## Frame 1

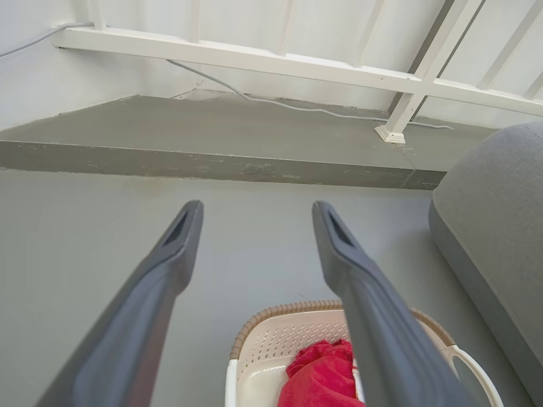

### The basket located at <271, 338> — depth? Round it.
14 inches

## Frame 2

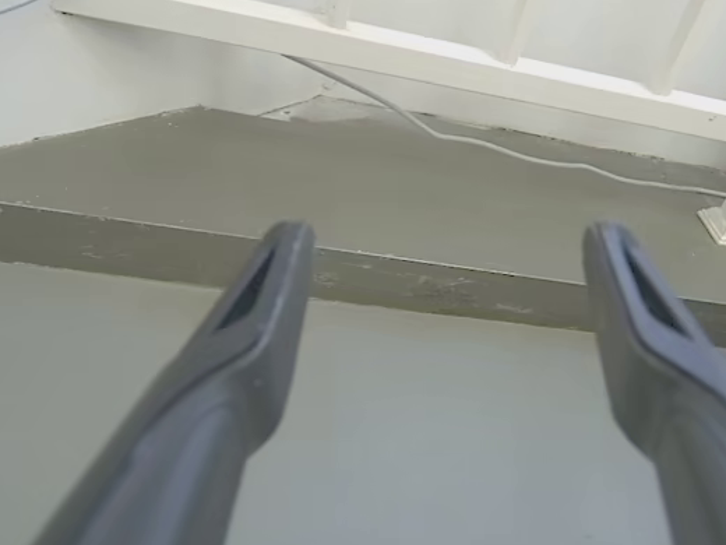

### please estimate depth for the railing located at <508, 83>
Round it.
29 inches

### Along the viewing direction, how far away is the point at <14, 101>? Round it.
28 inches

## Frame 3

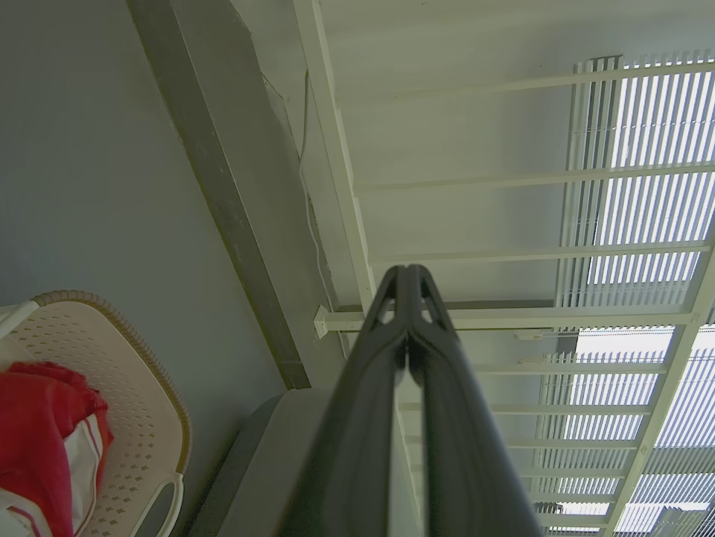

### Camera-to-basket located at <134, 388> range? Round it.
18 inches

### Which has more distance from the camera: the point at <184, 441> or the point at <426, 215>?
the point at <426, 215>

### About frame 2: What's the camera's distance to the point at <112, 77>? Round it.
31 inches

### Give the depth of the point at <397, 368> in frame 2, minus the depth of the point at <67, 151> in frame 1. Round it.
8 inches

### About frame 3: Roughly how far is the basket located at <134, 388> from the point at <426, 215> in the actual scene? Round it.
33 inches

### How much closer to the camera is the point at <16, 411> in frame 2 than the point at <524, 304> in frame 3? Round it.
20 inches

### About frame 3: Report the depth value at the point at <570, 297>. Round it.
38 inches

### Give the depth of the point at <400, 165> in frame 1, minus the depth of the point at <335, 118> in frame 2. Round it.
-7 inches

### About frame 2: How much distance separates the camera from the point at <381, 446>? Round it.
26 inches

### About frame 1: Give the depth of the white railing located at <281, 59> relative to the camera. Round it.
24 inches

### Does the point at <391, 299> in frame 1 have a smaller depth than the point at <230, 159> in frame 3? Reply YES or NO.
YES

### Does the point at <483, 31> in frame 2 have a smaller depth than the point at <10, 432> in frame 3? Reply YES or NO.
NO

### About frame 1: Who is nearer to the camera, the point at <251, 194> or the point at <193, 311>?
the point at <193, 311>

